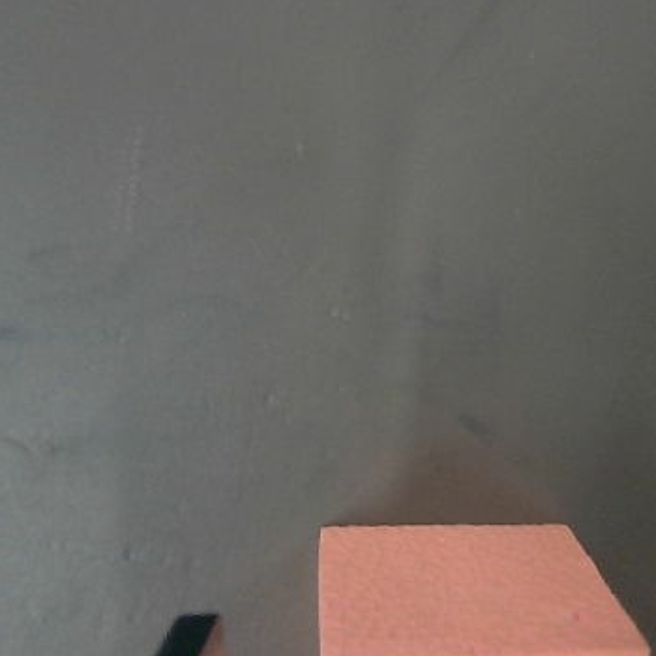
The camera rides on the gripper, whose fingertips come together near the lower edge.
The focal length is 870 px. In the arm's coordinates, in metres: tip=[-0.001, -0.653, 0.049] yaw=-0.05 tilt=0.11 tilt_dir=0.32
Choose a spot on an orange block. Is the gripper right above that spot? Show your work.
Orange block: at (478, 641)
Going straight down, the gripper lands at: (482, 629)
Offset right in the image ≈ -0.002 m
Offset up in the image ≈ 0.000 m
Image right, in the arm's axes = (cos(yaw), sin(yaw)) = (cos(-0.05), sin(-0.05)) = (0.999, -0.050)
Image up, in the arm's axes = (-sin(yaw), cos(yaw)) = (0.050, 0.999)
Move = offset right × image right + offset up × image up = -0.002 × (0.999, -0.050) + 0.000 × (0.050, 0.999) = (-0.002, 0.000) m
New position = tip + move = (-0.001, -0.653) + (-0.002, 0.000) = (-0.003, -0.653) m
Length of the move = √((-0.002)² + 0.000²) = 0.002 m
Lined up (within 0.02 m)? 0.002 < 0.02, so yes
